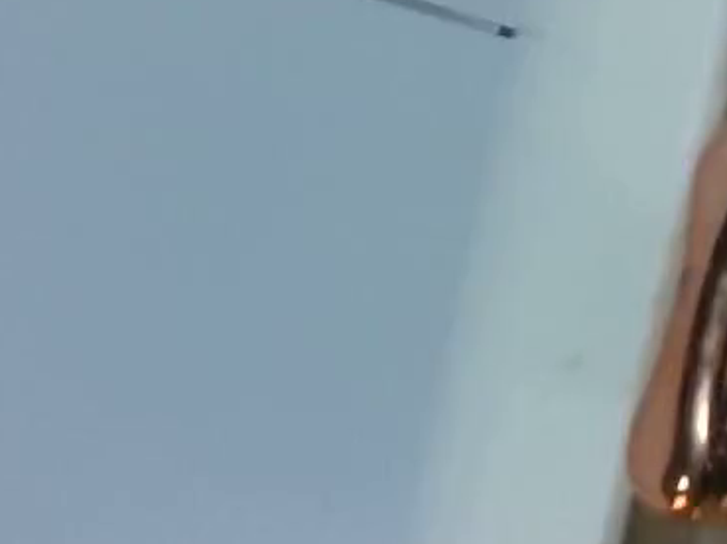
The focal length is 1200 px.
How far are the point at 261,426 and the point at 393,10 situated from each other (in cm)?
13.3

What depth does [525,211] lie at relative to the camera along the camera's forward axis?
38.2cm

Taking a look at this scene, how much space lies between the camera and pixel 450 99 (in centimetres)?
35.1

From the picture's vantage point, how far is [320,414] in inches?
15.03

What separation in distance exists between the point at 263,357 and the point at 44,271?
0.235ft

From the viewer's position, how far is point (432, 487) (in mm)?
410

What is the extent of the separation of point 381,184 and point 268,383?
7.1cm

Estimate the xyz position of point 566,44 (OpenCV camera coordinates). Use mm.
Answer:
(61, -69, 363)

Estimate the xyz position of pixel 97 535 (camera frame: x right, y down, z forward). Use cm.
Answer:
(-7.9, 7.8, 36.3)

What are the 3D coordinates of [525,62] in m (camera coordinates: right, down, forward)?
(0.048, -0.062, 0.358)

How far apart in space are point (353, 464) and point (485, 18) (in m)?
0.148

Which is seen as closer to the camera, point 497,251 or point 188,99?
point 188,99

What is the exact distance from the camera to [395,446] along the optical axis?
0.398m

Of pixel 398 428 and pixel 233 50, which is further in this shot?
pixel 398 428

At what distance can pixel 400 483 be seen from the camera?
40.4cm

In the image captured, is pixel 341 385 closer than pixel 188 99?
No

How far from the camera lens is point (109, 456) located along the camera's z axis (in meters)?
0.356

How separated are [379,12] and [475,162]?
0.191ft

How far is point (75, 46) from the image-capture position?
29.9cm

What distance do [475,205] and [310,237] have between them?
5.5 cm

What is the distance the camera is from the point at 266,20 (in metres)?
0.317
